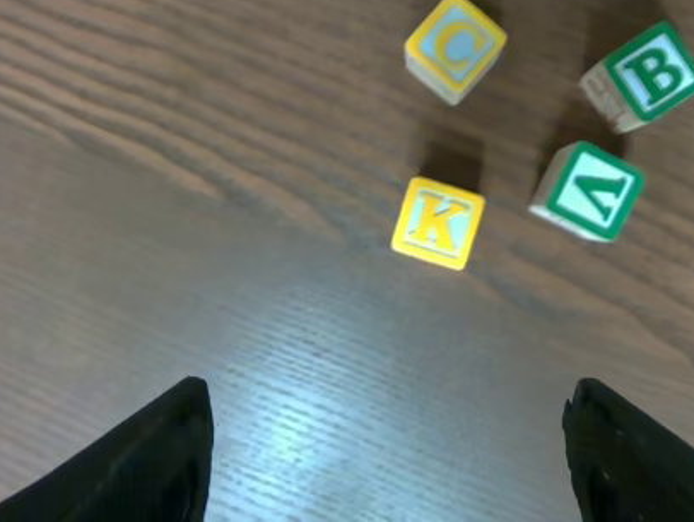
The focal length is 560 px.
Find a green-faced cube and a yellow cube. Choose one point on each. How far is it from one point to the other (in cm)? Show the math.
Green-faced cube: pixel (641, 83), depth ≈ 21.3 cm
Yellow cube: pixel (443, 207), depth ≈ 21.7 cm
Difference in the image plane ≈ 9.0 cm
Depth difference = 21.7 - 21.3 = 0.4 cm
Straight-line distance = sqrt(difference in the image plane^2 + depth difference^2) = sqrt(9.0^2 + 0.4^2) = 9.0 cm
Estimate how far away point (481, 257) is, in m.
0.247
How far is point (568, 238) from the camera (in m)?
0.244
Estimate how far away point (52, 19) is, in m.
0.259
